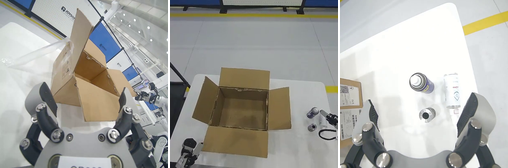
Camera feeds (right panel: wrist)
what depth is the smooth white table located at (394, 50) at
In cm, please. 37.7 centimetres.
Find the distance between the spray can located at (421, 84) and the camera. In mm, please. 219 millimetres.
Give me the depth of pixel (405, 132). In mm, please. 321 millimetres.
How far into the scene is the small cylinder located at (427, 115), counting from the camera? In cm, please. 26.2 centimetres.
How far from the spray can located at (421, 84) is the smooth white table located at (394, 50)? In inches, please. 9.0 inches.
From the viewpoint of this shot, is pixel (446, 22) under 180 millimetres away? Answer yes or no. No.
